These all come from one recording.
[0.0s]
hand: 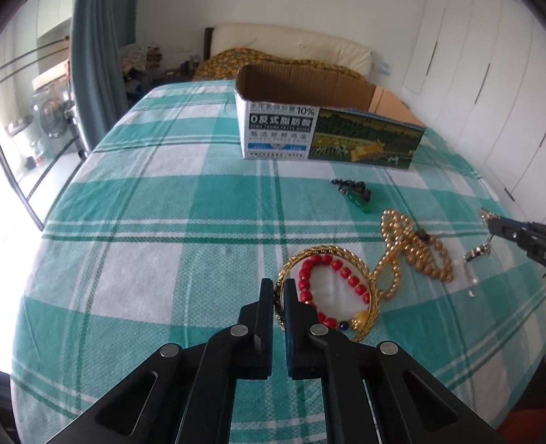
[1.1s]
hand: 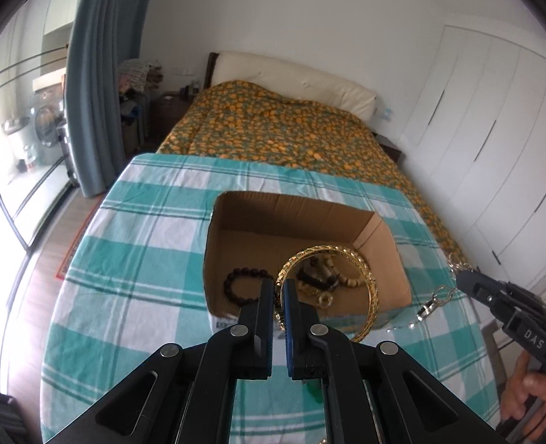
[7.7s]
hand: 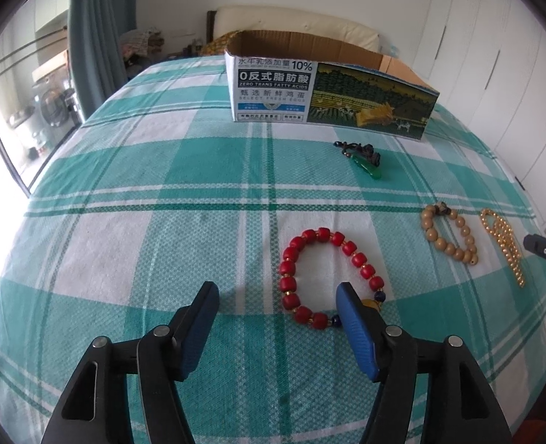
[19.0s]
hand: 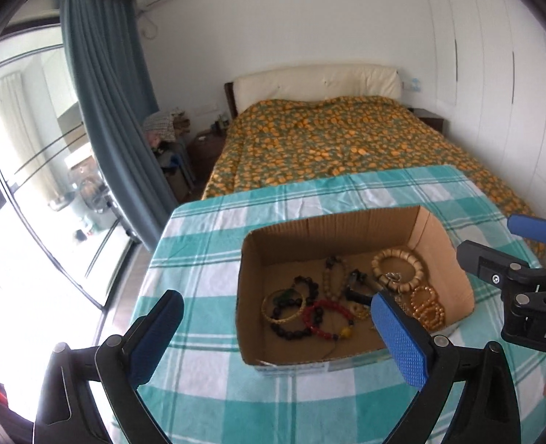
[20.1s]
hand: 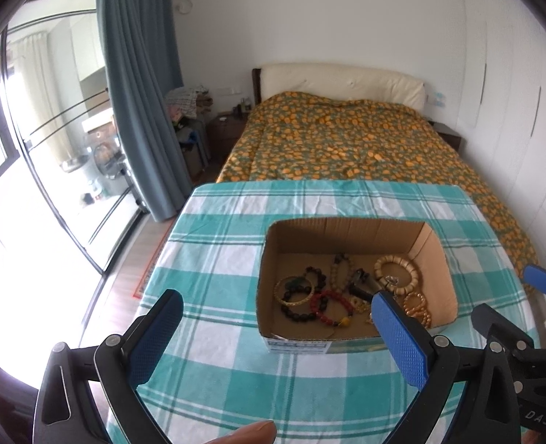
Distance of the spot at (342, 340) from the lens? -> 23.5 centimeters
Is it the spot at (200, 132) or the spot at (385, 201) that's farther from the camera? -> The spot at (200, 132)
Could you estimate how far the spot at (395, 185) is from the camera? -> 58.3 centimeters
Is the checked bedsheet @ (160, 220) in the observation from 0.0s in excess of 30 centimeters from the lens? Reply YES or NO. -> NO
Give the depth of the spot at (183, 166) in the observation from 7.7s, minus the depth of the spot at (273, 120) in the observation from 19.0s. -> -152.6 centimeters
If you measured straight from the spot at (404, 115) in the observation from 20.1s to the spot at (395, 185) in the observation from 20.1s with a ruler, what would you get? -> 161.9 centimeters
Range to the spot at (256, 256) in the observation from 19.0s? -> 35.7 centimeters
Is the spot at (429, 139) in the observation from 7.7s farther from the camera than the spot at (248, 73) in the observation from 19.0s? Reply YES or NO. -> NO
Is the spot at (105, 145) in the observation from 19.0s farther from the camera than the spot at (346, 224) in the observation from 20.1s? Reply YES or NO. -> YES
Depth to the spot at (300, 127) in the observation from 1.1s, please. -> 169.7 centimeters
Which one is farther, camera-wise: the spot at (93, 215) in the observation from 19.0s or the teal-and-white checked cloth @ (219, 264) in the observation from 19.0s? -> The spot at (93, 215) in the observation from 19.0s
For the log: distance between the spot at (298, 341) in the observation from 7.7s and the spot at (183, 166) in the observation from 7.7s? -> 16.6 centimeters
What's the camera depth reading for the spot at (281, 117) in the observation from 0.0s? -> 24.6 centimeters
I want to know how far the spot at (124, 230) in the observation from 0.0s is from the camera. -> 18.8 centimeters
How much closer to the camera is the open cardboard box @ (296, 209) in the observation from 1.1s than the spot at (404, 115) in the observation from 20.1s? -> 127.2 centimeters
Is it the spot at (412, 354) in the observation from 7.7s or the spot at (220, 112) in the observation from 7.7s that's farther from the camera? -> The spot at (220, 112) in the observation from 7.7s
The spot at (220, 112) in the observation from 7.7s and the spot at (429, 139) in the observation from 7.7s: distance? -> 32.2 centimeters
